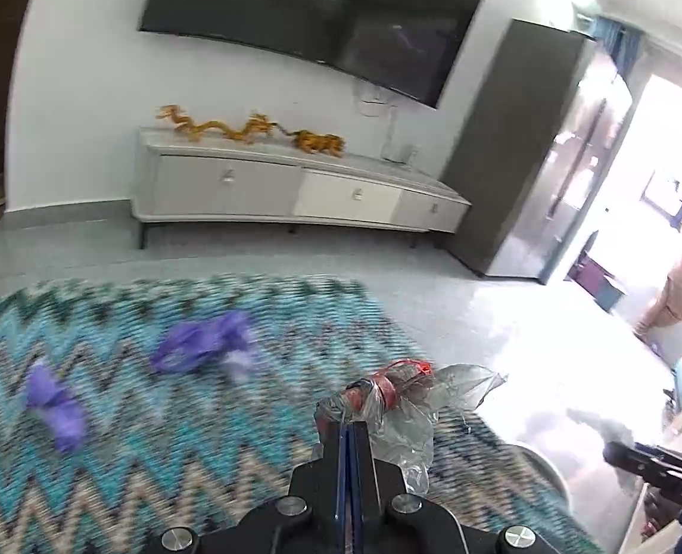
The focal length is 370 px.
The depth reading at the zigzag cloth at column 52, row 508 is 0.14 meters.
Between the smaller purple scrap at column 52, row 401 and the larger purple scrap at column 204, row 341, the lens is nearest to the smaller purple scrap.
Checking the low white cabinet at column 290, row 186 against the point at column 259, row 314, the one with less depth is the point at column 259, row 314.
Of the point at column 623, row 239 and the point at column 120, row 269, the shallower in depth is the point at column 120, row 269.
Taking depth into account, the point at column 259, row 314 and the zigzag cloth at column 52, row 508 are 0.27 meters apart.
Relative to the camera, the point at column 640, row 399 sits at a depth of 1.64 meters.
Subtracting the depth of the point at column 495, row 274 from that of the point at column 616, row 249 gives 0.99 meters.
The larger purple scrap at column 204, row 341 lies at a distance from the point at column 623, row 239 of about 4.24 meters.
